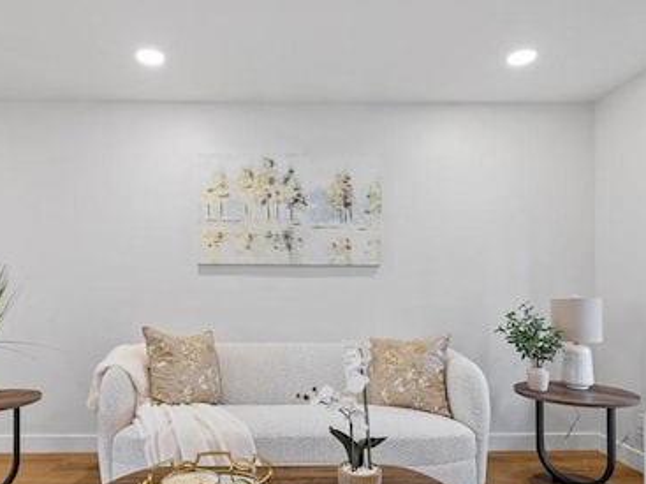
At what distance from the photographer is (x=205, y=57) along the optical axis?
9.44 ft

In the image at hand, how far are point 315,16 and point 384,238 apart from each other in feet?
5.23

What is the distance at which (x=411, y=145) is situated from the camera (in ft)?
12.1

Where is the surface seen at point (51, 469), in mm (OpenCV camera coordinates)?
(-1763, 1476, 2911)

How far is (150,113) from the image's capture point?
3516 millimetres

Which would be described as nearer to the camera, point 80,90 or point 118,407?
point 118,407

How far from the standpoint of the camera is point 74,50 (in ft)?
9.01

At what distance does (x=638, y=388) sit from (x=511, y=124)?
6.49ft

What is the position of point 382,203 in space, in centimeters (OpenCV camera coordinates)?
(41, -26, 360)

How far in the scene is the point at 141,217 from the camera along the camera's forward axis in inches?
135

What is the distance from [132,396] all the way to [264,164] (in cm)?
182

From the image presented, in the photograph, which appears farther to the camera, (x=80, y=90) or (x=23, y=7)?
(x=80, y=90)

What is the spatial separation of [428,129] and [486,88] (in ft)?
1.47

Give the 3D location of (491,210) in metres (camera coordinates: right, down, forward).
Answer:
(1.21, -0.21, 3.70)

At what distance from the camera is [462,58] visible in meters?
3.02

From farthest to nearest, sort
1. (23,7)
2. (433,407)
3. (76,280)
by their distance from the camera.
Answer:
1. (76,280)
2. (433,407)
3. (23,7)

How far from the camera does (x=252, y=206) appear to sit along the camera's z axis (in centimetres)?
348

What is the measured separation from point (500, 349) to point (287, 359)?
1.57 metres

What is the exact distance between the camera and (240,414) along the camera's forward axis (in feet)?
8.63

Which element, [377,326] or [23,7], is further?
[377,326]

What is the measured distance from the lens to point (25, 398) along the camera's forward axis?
8.06ft

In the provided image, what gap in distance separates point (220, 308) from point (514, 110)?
2.57 m

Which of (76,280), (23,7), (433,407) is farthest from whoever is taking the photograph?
(76,280)
